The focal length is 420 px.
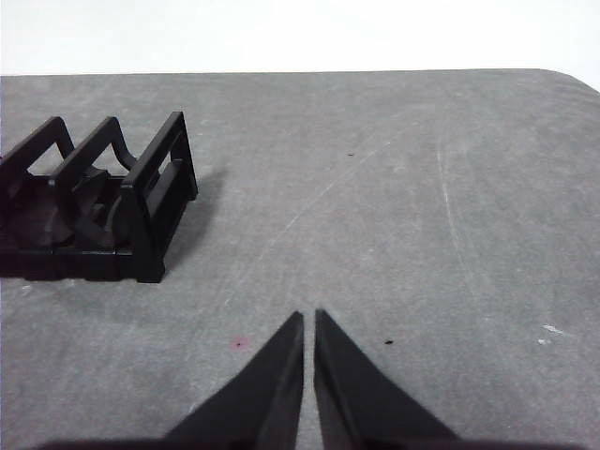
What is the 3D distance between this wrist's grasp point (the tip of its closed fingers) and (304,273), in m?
0.18

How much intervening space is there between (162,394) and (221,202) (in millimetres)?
184

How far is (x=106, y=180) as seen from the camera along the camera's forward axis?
1.162 ft

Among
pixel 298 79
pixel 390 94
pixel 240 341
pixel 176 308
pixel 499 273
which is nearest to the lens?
pixel 240 341

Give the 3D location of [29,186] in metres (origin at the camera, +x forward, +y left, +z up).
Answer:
(0.330, 0.216, 0.029)

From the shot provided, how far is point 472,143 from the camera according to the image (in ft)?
1.53

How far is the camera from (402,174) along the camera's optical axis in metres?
0.41

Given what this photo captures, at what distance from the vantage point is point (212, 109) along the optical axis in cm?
55.1

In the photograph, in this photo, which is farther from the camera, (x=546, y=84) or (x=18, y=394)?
(x=546, y=84)

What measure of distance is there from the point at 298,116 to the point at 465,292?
1.075ft

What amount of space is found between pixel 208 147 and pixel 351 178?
0.16 m

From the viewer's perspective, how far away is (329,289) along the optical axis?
0.940 ft

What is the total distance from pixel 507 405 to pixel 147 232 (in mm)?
230

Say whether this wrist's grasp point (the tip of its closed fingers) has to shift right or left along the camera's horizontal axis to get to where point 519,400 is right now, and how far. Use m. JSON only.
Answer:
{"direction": "right", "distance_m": 0.109}

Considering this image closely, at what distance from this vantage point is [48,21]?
2.059 ft

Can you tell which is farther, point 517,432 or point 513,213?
point 513,213

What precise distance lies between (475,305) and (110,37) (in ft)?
2.11

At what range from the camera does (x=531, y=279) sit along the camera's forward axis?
0.29m

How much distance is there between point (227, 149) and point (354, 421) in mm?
414

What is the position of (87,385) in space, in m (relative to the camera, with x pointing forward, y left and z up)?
(0.228, 0.118, -0.087)

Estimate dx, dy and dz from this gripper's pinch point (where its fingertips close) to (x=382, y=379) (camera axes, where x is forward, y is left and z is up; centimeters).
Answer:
(-3.9, -1.4, -0.1)

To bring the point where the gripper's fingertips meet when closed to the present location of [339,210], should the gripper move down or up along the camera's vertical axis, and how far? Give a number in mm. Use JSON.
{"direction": "up", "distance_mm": 41}

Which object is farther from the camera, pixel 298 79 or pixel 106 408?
pixel 298 79

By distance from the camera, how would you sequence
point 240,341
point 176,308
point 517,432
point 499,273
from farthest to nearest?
1. point 499,273
2. point 176,308
3. point 240,341
4. point 517,432

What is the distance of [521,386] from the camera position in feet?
0.75

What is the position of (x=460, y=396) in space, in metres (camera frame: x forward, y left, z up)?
(0.223, -0.080, -0.091)

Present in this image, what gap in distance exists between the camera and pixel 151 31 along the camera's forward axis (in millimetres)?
641
